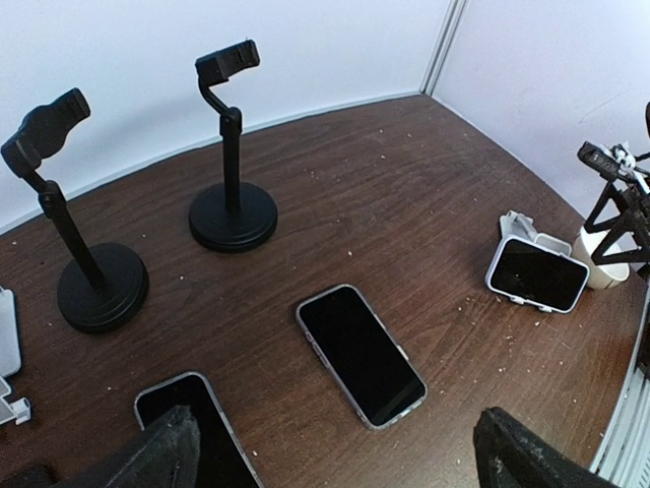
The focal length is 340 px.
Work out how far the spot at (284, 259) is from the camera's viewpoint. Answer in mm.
394mm, roughly.
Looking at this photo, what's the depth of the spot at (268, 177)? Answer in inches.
I'd say 18.8in.
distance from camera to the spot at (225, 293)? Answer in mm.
It's about 352mm away.
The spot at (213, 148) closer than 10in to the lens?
No.
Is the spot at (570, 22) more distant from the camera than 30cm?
Yes.
